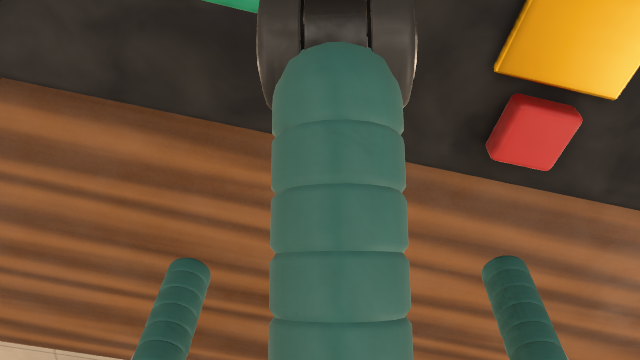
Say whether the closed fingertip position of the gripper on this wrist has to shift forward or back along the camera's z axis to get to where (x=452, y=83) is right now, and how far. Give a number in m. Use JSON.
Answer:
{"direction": "forward", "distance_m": 0.148}

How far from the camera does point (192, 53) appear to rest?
0.274 m

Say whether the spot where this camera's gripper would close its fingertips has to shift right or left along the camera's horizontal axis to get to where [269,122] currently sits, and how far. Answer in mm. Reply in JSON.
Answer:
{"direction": "left", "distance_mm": 39}

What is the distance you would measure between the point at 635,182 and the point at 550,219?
0.066m

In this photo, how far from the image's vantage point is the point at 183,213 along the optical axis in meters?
0.377

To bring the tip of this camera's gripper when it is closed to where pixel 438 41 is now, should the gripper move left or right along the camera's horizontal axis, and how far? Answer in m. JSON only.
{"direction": "right", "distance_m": 0.061}

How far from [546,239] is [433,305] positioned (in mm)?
120

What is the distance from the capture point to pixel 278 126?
46 millimetres

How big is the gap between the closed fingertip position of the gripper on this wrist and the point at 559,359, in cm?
6.8

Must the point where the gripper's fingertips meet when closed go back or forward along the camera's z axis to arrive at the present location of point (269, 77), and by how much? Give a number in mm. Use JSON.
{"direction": "back", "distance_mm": 85}

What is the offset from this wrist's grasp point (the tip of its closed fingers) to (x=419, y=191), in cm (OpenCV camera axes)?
(7.0, 0.4, 22.3)

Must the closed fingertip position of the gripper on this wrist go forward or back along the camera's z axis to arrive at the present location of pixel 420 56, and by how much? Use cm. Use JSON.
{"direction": "forward", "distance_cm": 13.8}

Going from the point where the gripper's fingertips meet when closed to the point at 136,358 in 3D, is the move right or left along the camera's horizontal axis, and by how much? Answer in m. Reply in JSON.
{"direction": "left", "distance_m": 0.055}

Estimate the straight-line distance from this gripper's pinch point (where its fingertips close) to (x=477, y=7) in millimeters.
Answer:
174

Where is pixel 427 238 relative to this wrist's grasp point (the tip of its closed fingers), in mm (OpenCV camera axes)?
(83, 43, 254)

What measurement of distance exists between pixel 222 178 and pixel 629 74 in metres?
0.273

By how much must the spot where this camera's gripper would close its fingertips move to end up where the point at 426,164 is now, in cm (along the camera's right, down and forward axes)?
(6.7, -1.6, 18.6)

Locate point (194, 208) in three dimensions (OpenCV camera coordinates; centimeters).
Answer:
(-10.1, 2.3, 37.4)

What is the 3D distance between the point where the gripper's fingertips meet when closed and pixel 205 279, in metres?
0.052

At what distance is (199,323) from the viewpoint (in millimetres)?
470
